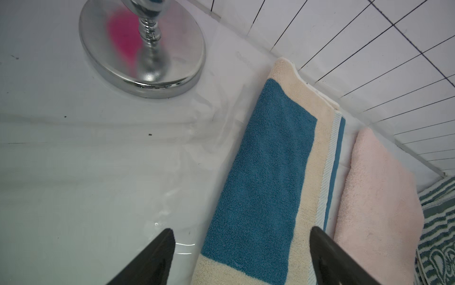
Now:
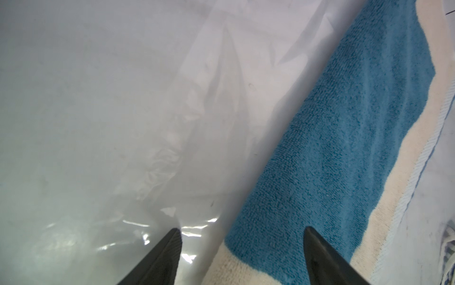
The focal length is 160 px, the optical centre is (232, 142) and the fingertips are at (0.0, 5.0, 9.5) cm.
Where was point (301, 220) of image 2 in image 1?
[241, 229]
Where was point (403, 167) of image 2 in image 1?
[313, 181]
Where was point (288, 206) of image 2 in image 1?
[230, 223]
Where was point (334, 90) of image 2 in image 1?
[243, 156]
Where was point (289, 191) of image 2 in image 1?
[229, 214]
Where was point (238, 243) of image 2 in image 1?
[205, 249]
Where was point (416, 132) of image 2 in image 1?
[314, 157]
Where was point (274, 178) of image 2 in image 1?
[219, 210]
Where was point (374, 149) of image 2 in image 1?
[282, 177]
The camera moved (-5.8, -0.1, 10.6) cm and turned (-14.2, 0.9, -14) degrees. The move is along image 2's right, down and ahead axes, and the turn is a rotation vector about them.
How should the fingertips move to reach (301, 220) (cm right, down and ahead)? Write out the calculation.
In image 1: (241, 229)
Lens distortion: small
Without the rotation = (241, 229) rotated by (14.2, -0.9, 14) degrees = (223, 183)
Shift in x = 223 - 301 = -78 px
Pixels from centre = 223 - 232 = -9 px
Depth = (focal length × move right - pixels from centre × move ahead) / shift = (160 × (-5.8) - (-9) × 10.6) / (-78) = (-928 - (-95.4)) / (-78) = -832.6 / (-78) = 10.7 cm
Right of the camera ≈ 4.6 cm
Down from the camera ≈ 4.9 cm
From the fingertips = (right, down, depth) - fingertips = (4.6, 4.9, 10.7) - (0.0, 5.0, 9.5) = (4.6, -0.1, 1.2) cm
Between the fingers? maybe
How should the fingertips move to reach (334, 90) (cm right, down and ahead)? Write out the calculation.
In image 1: (243, 156)
Lens distortion: small
Without the rotation = (243, 156) rotated by (14.2, -0.9, 14) degrees = (242, 118)
Shift in x = 242 - 334 = -92 px
Pixels from centre = 242 - 232 = 10 px
Depth = (focal length × move right - pixels from centre × move ahead) / shift = (160 × (-5.8) - 10 × 10.6) / (-92) = (-928 - 106) / (-92) = -1034 / (-92) = 11.2 cm
Right of the camera ≈ 7.2 cm
Down from the camera ≈ -3.4 cm
From the fingertips = (right, down, depth) - fingertips = (7.2, -3.4, 11.2) - (0.0, 5.0, 9.5) = (7.2, -8.4, 1.7) cm
Between the fingers? no
